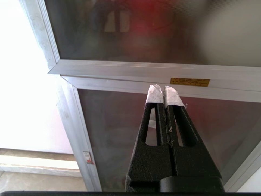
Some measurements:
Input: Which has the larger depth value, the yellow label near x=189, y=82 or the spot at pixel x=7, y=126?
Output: spot at pixel x=7, y=126
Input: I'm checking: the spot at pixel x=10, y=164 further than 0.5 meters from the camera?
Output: yep
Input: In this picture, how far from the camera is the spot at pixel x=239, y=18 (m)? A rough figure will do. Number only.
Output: 0.32
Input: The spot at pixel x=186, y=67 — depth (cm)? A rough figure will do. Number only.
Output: 38
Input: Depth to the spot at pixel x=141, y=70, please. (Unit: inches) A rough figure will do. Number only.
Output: 15
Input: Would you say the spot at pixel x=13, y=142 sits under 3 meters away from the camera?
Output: yep
